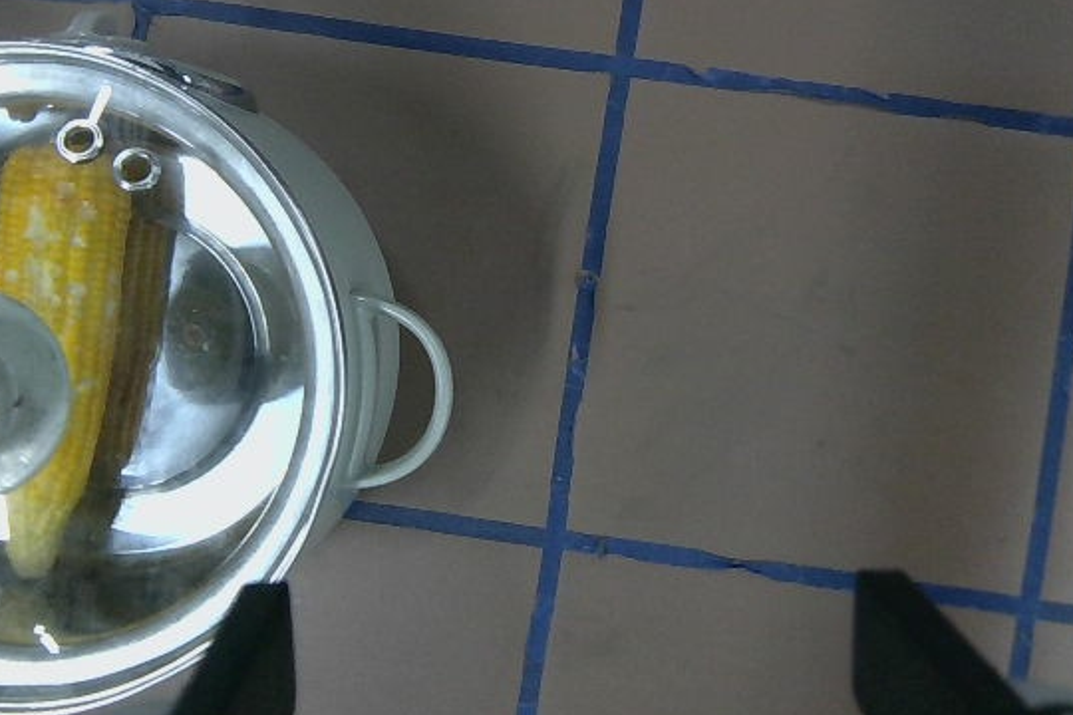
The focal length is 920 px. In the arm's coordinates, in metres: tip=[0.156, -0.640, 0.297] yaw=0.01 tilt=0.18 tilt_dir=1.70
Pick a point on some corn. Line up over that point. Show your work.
Corn: at (64, 211)
Spot straight below the gripper: (539, 416)
Error right in the image ≈ -0.192 m
Error up in the image ≈ 0.096 m
Image right, in the arm's axes = (cos(yaw), sin(yaw)) = (cos(0.01), sin(0.01)) = (1.000, 0.010)
Image up, in the arm's axes = (-sin(yaw), cos(yaw)) = (-0.010, 1.000)
Move = error right × image right + error up × image up = -0.192 × (1.000, 0.010) + 0.096 × (-0.010, 1.000) = (-0.193, 0.094) m
New position = tip + move = (0.156, -0.640) + (-0.193, 0.094) = (-0.037, -0.546) m
Distance to move = √((-0.193)² + 0.094²) = 0.215 m
Lined up already (within 0.02 m)? 0.215 ≥ 0.02, so no
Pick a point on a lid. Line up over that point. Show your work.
Lid: at (104, 370)
Spot straight below the gripper: (539, 416)
Error right in the image ≈ -0.185 m
Error up in the image ≈ 0.031 m
Image right, in the arm's axes = (cos(yaw), sin(yaw)) = (cos(0.01), sin(0.01)) = (1.000, 0.010)
Image up, in the arm's axes = (-sin(yaw), cos(yaw)) = (-0.010, 1.000)
Move = error right × image right + error up × image up = -0.185 × (1.000, 0.010) + 0.031 × (-0.010, 1.000) = (-0.185, 0.029) m
New position = tip + move = (0.156, -0.640) + (-0.185, 0.029) = (-0.029, -0.611) m
Distance to move = √((-0.185)² + 0.029²) = 0.187 m
Lined up already (within 0.02 m)? 0.187 ≥ 0.02, so no
